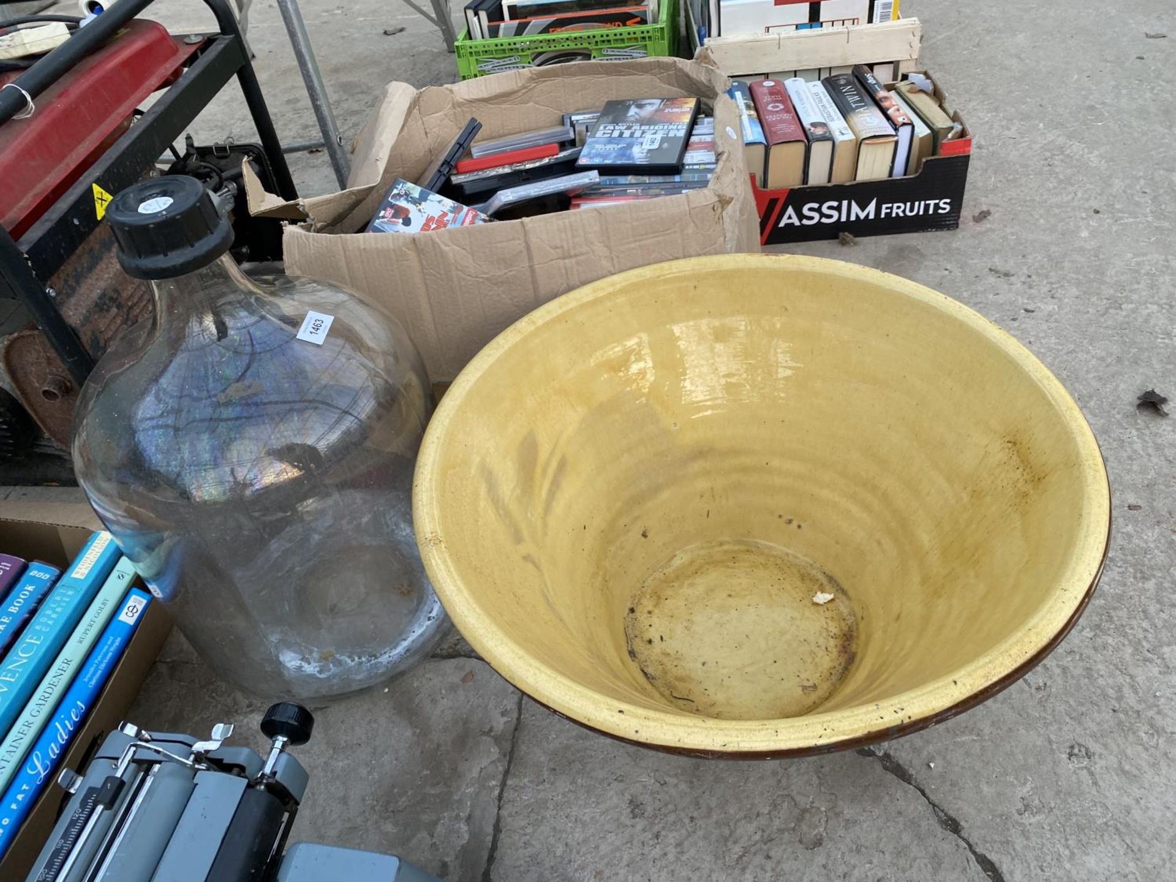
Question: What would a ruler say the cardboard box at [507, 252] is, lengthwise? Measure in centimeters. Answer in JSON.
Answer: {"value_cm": 43.9}

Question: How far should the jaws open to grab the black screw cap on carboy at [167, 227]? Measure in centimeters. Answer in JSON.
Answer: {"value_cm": 8.5}

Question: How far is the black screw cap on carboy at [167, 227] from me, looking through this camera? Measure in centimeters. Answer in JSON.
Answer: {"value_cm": 65.2}

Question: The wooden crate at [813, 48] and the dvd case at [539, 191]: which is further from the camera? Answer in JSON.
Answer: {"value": "wooden crate"}

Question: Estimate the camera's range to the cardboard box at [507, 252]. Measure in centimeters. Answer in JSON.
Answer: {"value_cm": 88.2}

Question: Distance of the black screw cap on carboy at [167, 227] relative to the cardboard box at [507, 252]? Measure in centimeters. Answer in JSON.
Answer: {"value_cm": 31.2}

